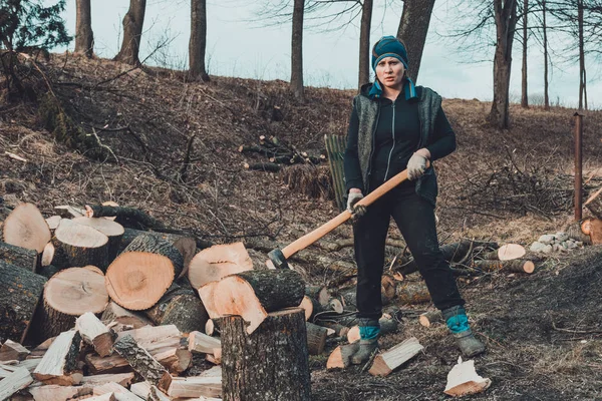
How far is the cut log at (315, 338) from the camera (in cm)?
489.5
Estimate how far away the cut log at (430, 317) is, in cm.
515.6
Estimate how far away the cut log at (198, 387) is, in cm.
374.8
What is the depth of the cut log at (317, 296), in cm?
591.0
